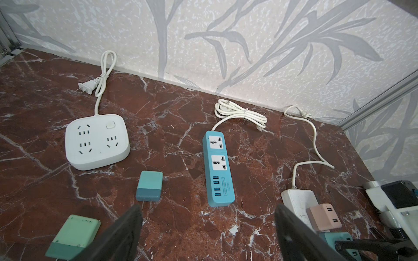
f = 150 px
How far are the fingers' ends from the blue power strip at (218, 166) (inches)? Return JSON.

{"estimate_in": 9.2}

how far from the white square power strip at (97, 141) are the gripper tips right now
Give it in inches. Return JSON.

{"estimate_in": 11.0}

